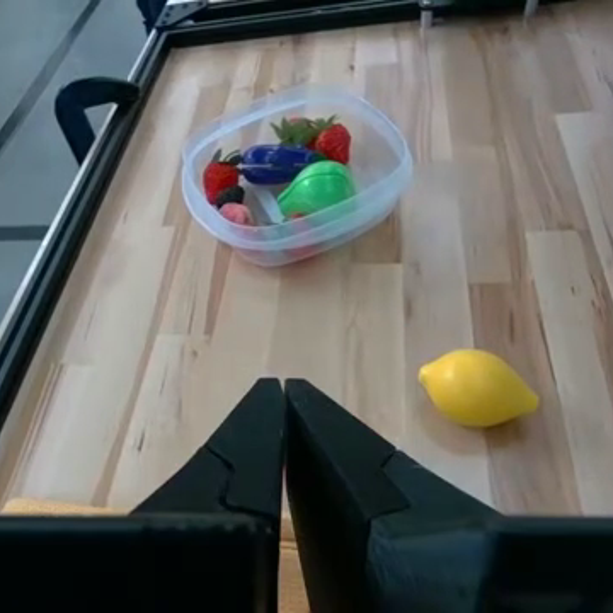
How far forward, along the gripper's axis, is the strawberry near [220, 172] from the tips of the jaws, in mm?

~409 mm

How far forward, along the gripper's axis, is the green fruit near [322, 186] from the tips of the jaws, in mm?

~336 mm

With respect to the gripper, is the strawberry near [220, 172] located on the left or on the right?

Left

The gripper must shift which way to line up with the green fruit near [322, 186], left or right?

Right

